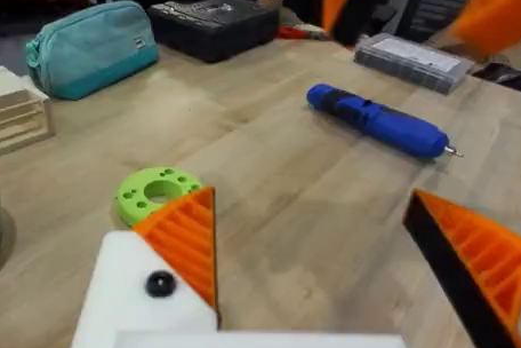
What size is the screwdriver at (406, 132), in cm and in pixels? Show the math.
True size ≈ 22.9 cm
Endpoints: (308, 90), (461, 156)
Apparent size = √((461 − 308)² + (156 − 90)²) = 167 px
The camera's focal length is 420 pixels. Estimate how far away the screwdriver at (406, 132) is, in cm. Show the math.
Depth = focal length × true size ÷ apparent size = 420 × 22.9 ÷ 167 = 57.6 cm
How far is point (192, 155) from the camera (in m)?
0.508
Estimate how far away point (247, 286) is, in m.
0.358
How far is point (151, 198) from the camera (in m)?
0.432
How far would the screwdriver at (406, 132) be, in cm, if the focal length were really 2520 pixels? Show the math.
Depth = focal length × true size ÷ apparent size = 2520 × 22.9 ÷ 167 = 345.6 cm
